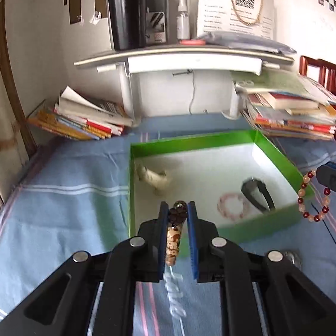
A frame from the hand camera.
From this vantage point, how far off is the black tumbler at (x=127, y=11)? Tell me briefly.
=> It's about 23.7 cm away.
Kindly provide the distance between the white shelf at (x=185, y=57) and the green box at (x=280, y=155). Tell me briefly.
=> Roughly 24.5 cm.
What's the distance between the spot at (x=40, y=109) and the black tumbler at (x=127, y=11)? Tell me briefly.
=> Around 39.7 cm, point to point.
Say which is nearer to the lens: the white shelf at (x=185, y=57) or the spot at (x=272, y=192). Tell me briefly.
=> Pretty sure it's the white shelf at (x=185, y=57).
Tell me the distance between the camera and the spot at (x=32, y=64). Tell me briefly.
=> It's about 39.6 cm away.
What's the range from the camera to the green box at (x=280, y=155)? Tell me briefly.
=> Close to 29.3 cm.
